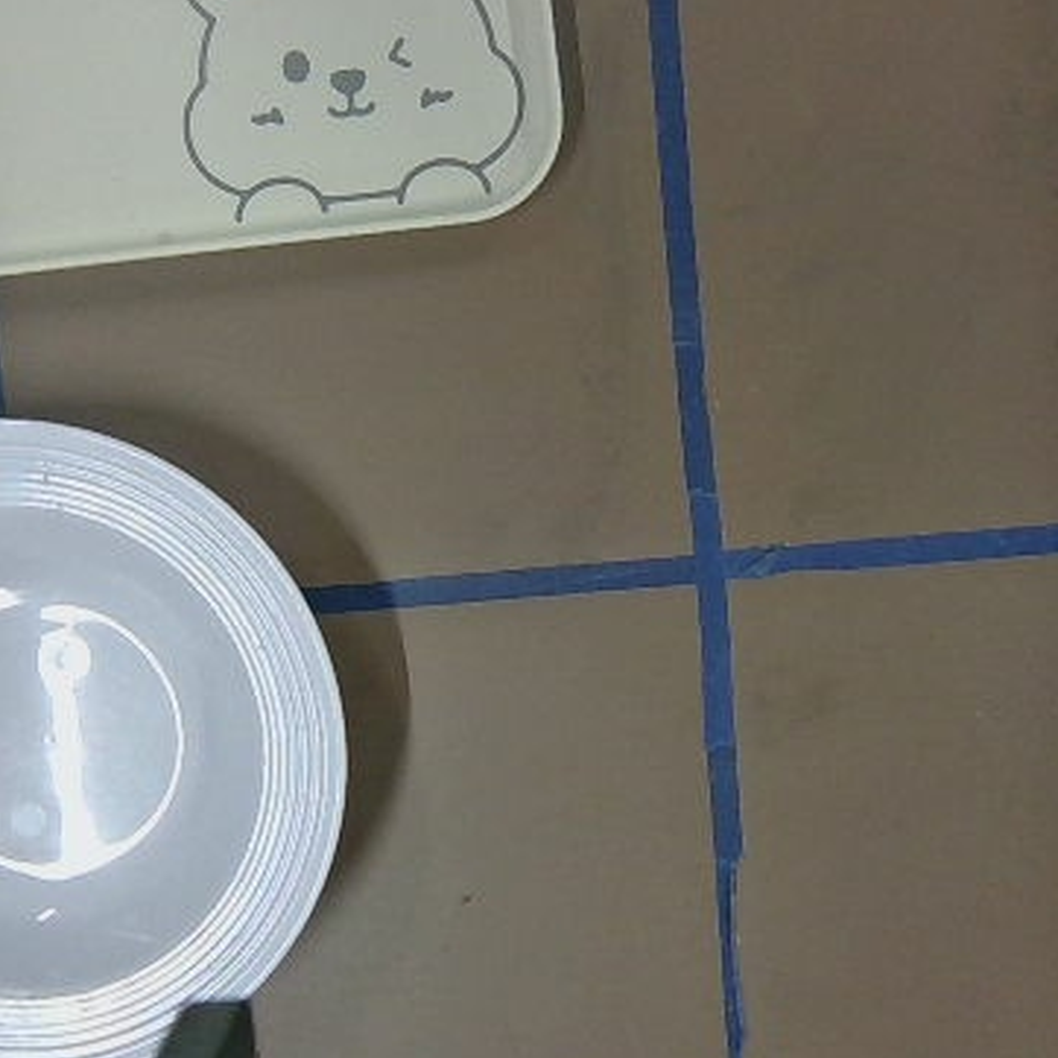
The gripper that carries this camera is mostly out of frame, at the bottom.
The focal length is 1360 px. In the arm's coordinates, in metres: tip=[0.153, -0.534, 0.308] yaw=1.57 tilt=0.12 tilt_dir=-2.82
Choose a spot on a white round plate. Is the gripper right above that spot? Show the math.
White round plate: at (18, 752)
Going straight down, the gripper lands at: (636, 700)
Gap right in the picture: about -0.220 m
Gap up in the picture: about -0.014 m
Picture right, in the arm's axes = (cos(yaw), sin(yaw)) = (cos(1.57), sin(1.57)) = (0.001, 1.000)
Picture up, in the arm's axes = (-sin(yaw), cos(yaw)) = (-1.000, 0.001)
Move = gap right * picture right + gap up * picture up = -0.220 * (0.001, 1.000) + (-0.014) * (-1.000, 0.001) = (0.014, -0.220) m
Target = tip + move = (0.153, -0.534) + (0.014, -0.220) = (0.167, -0.754) m
Distance to move = sqrt(0.014^2 + (-0.220)^2) = 0.220 m
Lined up (within 0.02 m)? 0.220 >= 0.02, so no
